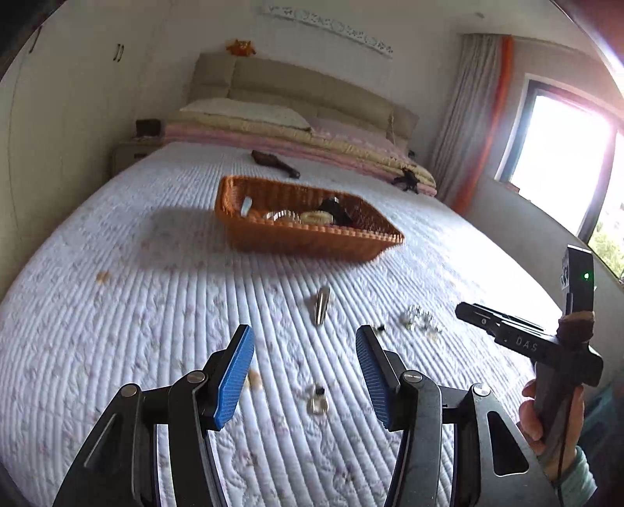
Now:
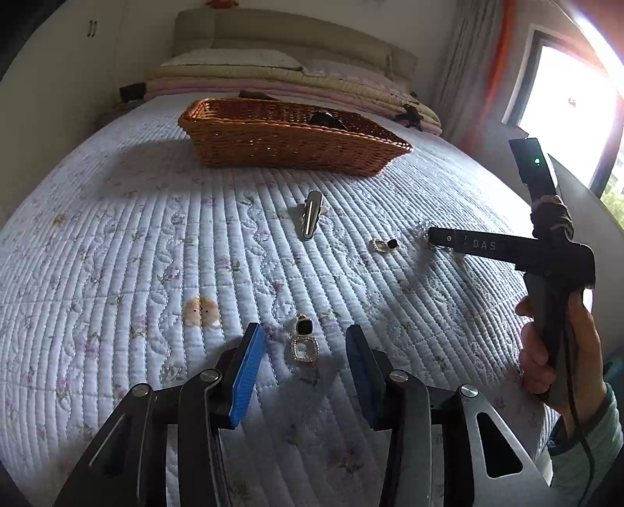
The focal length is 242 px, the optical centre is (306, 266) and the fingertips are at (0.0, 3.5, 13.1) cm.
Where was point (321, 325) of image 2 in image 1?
[329, 390]
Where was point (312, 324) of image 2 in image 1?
[324, 389]
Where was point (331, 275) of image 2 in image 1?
[336, 354]
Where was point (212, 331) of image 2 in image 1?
[258, 392]
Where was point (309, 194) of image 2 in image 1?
[320, 288]
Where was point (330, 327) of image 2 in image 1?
[335, 391]
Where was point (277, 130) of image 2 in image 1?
[298, 232]
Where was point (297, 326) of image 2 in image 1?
[315, 391]
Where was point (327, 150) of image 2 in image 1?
[334, 244]
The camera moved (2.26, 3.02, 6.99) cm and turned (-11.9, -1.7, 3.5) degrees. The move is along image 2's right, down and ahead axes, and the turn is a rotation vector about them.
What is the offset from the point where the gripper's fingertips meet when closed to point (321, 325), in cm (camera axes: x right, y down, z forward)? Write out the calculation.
Same point in image 1: (329, 390)
Lens distortion: too large to triangulate
Depth by eye ≈ 13.7 cm
Right of the camera = (x − centre x) × depth / focal length = (321 − 306) × 13.7 / 242 = 0.8 cm
Down from the camera = (y − centre y) × depth / focal length = (325 − 266) × 13.7 / 242 = 3.3 cm
From the fingertips = (right, down, depth) − fingertips = (0.8, 3.3, 13.7) − (0.0, 3.5, 13.1) = (0.8, -0.2, 0.6) cm
Would closing now pinch that exact spot? maybe
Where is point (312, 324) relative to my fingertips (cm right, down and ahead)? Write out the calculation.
Same point in image 1: (324, 389)
Lens distortion: too large to triangulate
Depth by eye ≈ 13.7 cm
Right of the camera = (x − centre x) × depth / focal length = (312 − 306) × 13.7 / 242 = 0.3 cm
Down from the camera = (y − centre y) × depth / focal length = (324 − 266) × 13.7 / 242 = 3.3 cm
From the fingertips = (right, down, depth) − fingertips = (0.3, 3.3, 13.7) − (0.0, 3.5, 13.1) = (0.3, -0.2, 0.6) cm
Would closing now pinch that exact spot? maybe
